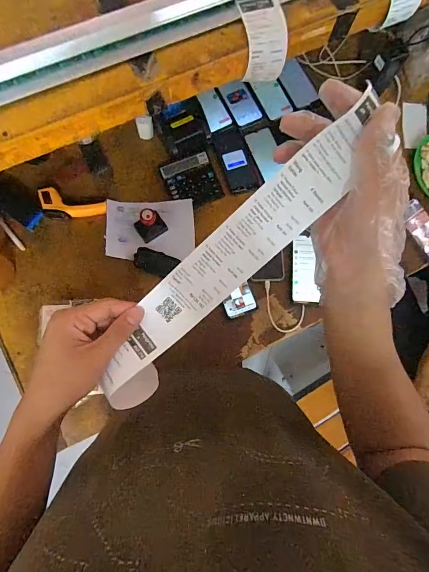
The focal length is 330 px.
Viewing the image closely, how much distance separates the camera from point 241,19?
0.454m

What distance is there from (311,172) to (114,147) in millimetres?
687

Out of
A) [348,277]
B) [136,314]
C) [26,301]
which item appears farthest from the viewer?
[26,301]

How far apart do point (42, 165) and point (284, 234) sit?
723 mm

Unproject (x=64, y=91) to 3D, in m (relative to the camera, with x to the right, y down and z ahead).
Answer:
(-0.185, -0.238, 0.425)

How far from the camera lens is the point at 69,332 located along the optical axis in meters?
0.319

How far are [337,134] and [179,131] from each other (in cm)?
60.7

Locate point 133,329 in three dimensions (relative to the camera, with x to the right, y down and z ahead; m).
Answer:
(-0.084, 0.046, 0.345)

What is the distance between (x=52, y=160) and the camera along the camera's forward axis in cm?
81.6

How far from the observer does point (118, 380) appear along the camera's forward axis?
33.1cm

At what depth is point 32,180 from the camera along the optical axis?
80.7 cm

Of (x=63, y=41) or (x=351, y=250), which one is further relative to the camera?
(x=63, y=41)

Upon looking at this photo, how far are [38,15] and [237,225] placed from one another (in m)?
0.403

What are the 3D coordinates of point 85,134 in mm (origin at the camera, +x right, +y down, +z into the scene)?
(-168, -196, 447)

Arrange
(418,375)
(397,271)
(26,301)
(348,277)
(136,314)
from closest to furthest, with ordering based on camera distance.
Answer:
1. (397,271)
2. (348,277)
3. (136,314)
4. (26,301)
5. (418,375)

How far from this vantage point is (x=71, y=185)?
84.9 centimetres

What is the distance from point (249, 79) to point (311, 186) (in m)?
0.282

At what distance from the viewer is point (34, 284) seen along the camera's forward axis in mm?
764

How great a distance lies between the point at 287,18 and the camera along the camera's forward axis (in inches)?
18.42

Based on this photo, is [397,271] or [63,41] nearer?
[397,271]

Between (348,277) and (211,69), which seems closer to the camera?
(348,277)

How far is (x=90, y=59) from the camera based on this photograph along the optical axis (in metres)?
0.438

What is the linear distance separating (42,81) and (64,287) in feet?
1.492
